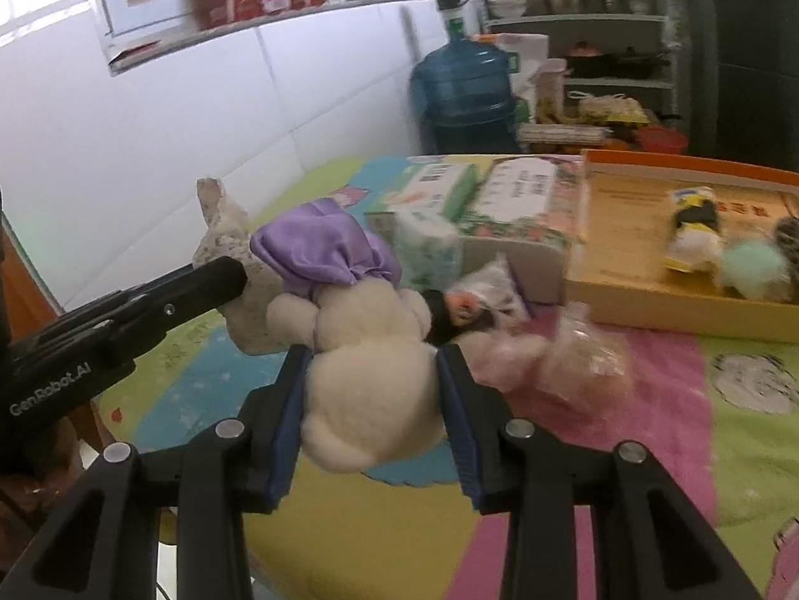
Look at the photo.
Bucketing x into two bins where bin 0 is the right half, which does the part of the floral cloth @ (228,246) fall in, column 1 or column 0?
column 1
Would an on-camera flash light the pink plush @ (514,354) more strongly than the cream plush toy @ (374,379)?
no
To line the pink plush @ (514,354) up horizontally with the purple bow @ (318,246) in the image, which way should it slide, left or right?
left
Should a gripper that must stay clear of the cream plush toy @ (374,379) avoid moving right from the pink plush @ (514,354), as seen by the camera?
no
